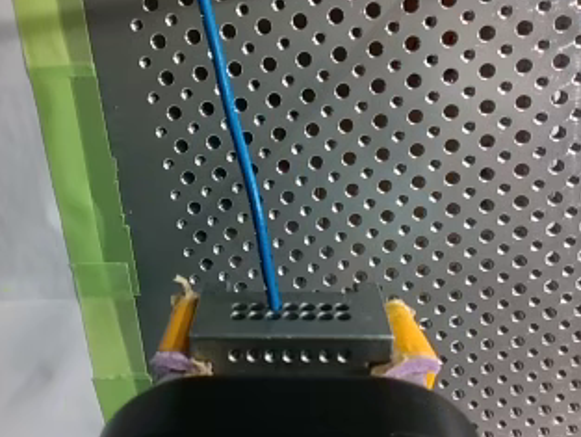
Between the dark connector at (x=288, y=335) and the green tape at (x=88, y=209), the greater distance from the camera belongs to the green tape.
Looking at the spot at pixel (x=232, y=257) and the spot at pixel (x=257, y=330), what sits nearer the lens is the spot at pixel (x=257, y=330).
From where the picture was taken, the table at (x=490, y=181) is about 12.8 in away.
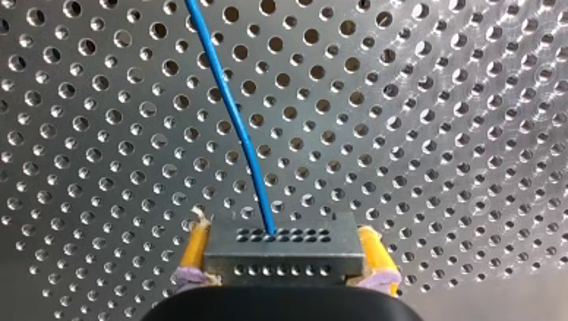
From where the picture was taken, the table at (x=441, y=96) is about 9.9 in away.
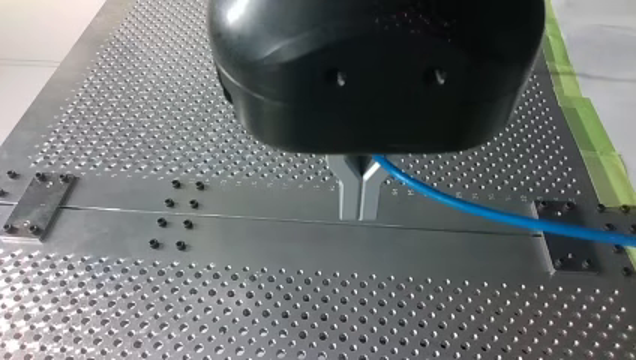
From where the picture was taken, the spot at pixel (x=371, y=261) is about 20.1 in away.
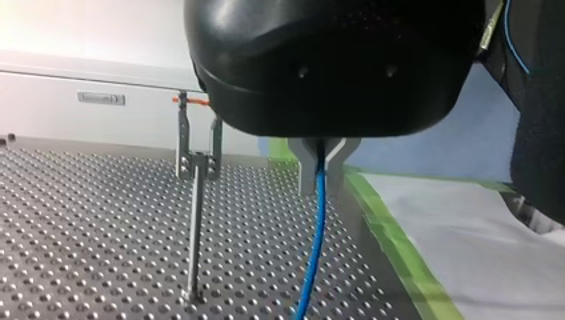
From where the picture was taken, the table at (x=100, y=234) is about 16.3 in away.
